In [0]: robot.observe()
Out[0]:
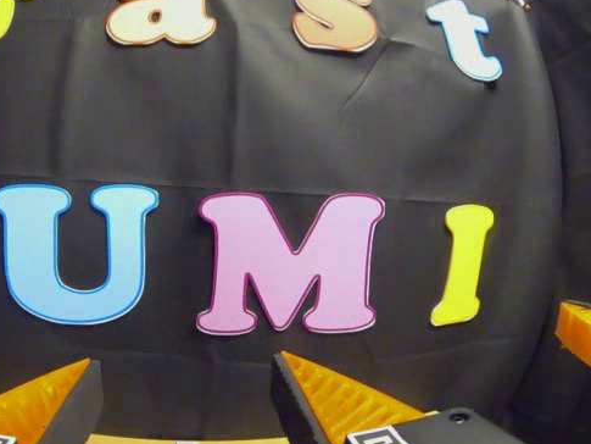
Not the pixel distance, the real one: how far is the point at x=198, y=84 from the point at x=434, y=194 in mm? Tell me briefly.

It comes to 548 mm.

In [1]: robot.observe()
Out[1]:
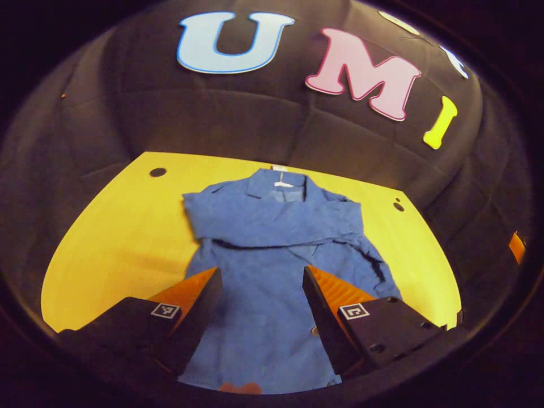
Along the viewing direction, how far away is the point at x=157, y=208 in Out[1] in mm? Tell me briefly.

I'd say 362 mm.

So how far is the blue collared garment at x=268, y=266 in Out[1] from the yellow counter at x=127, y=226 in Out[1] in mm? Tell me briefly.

It comes to 314 mm.

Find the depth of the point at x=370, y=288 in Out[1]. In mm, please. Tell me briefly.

Looks like 271 mm.

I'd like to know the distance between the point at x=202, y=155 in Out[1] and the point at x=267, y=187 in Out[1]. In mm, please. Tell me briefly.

305 mm

